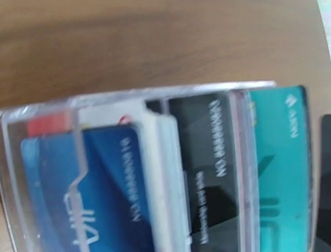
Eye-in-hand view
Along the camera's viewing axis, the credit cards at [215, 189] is 11 centimeters out.
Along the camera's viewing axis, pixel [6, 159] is 11 centimeters out.
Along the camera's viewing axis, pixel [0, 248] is 11 centimeters out.
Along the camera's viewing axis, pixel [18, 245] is 11 centimeters out.
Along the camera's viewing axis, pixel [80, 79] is 14 centimeters out.
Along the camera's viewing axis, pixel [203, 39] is 20 centimeters out.
